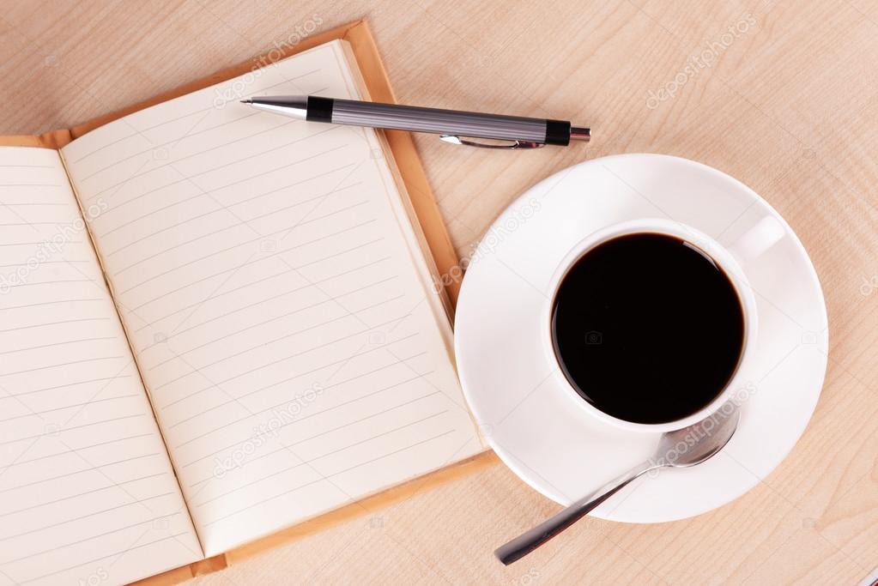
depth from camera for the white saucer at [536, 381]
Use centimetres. 38.7 centimeters or so.
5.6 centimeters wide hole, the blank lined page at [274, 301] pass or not No.
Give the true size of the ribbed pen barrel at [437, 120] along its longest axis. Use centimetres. Roughly 8.9 centimeters.
